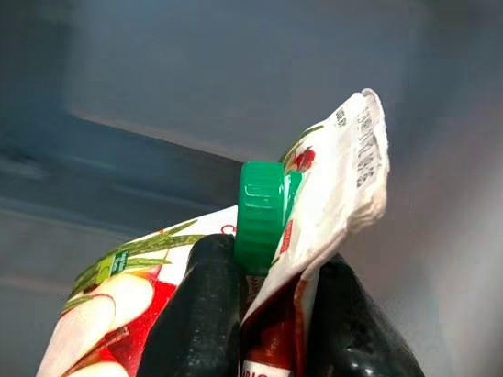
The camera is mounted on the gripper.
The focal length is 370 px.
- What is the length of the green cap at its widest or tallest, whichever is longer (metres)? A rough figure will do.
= 0.03
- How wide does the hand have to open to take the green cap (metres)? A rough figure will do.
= 0.01
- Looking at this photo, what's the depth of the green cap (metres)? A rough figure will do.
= 0.08
